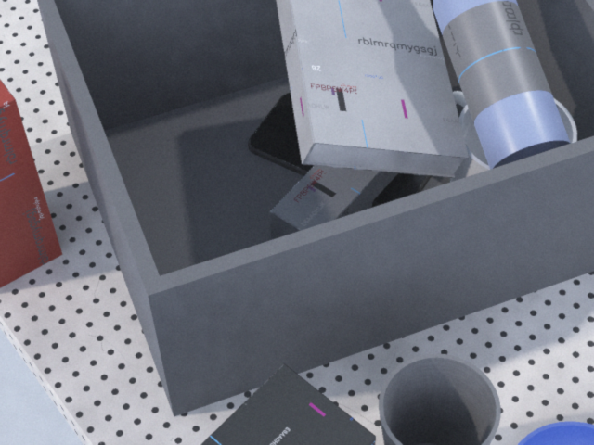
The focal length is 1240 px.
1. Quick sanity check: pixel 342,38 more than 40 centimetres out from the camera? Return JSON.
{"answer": true}
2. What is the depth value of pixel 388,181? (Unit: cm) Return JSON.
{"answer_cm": 104.2}
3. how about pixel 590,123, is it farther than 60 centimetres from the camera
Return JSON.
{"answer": true}
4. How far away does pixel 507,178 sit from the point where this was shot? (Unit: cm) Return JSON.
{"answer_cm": 84.7}
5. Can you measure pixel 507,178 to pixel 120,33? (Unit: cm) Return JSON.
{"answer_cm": 35.5}
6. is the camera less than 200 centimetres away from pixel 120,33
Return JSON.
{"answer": true}
